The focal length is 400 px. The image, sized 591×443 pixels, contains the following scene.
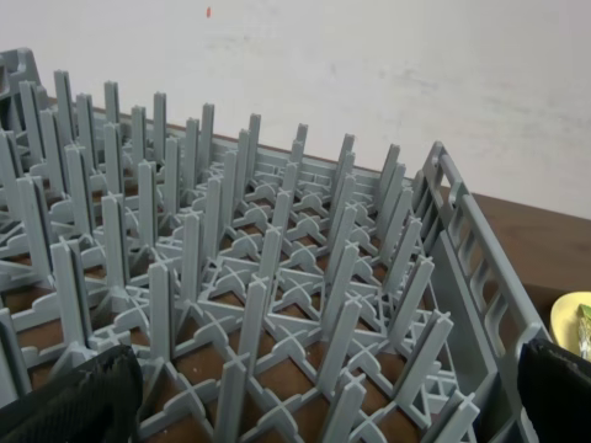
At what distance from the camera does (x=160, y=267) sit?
0.725 feet

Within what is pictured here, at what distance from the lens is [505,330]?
0.27m

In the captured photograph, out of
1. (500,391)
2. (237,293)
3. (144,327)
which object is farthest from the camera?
(237,293)

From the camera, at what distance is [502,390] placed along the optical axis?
23.7 cm

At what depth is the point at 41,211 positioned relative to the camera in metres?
0.29

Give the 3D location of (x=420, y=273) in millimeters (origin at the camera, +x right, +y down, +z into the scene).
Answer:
(86, 36, 270)

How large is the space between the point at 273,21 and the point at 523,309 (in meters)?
0.47

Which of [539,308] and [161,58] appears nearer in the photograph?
[539,308]

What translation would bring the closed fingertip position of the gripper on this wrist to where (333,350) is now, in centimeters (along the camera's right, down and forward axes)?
(1.6, 4.3, 14.4)

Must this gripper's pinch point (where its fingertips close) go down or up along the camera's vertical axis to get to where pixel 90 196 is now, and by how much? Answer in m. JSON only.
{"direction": "up", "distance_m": 0.055}

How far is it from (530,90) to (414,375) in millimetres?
468

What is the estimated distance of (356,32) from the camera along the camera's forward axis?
522 mm

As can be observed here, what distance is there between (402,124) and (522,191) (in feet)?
0.73

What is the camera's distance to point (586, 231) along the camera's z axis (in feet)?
1.86

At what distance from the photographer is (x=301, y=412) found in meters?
0.25

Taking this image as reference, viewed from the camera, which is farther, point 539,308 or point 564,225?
point 564,225

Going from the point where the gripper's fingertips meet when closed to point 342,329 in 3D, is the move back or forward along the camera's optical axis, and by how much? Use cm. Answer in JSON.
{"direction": "forward", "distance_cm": 13.3}

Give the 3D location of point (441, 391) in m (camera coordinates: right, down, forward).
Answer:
(0.103, 0.120, 0.272)

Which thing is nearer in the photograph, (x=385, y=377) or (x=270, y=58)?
(x=385, y=377)

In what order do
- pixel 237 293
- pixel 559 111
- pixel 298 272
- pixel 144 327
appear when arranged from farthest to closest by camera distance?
pixel 559 111 > pixel 298 272 > pixel 237 293 > pixel 144 327

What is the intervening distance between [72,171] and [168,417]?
20.6 cm

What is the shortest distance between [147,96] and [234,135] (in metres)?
0.14

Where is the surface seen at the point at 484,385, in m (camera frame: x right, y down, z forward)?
(0.123, 0.107, 0.249)

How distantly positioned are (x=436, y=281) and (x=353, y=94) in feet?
1.03

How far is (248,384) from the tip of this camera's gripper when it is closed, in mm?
187

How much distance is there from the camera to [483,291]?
29.5 cm

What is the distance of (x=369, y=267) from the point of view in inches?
14.47
